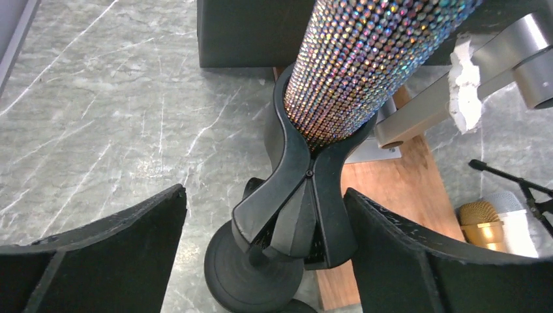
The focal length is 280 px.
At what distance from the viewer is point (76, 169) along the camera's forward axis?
32.7cm

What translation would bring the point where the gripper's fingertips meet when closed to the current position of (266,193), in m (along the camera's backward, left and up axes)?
(0.039, -0.002, 0.004)

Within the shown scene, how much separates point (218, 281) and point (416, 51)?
288mm

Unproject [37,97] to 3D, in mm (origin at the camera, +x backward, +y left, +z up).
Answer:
(-350, 300, 76)

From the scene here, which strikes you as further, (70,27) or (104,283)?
(70,27)

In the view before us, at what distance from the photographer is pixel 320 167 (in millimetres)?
119

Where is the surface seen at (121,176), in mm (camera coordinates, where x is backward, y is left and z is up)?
(-335, 184, -22)

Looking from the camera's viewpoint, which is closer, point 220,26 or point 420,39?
point 420,39

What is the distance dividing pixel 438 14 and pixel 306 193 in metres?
0.074

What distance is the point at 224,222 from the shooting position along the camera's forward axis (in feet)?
1.112

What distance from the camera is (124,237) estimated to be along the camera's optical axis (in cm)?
8.8

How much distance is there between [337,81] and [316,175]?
4.1 cm

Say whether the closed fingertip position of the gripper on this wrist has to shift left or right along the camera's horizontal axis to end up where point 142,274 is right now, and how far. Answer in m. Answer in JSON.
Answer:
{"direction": "left", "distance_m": 0.042}

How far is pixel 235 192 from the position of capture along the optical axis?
1.170 ft

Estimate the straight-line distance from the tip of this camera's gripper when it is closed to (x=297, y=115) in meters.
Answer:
0.050

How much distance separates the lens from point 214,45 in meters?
0.283

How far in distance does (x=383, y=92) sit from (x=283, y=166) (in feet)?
0.152

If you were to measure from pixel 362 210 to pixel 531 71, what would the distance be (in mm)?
172

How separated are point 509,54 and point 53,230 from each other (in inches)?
17.50

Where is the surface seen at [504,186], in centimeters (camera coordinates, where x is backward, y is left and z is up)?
(-45.1, -37.0, -4.5)

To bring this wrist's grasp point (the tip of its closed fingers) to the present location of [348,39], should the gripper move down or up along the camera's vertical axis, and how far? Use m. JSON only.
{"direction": "up", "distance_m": 0.050}

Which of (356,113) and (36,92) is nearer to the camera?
(356,113)

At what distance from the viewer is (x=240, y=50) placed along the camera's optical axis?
0.314m

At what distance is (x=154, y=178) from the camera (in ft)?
1.121

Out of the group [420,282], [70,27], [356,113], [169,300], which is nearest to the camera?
[420,282]

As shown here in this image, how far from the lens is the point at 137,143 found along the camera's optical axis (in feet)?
1.162

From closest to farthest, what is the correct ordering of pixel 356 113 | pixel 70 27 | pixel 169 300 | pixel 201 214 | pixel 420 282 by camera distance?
pixel 420 282, pixel 356 113, pixel 169 300, pixel 201 214, pixel 70 27
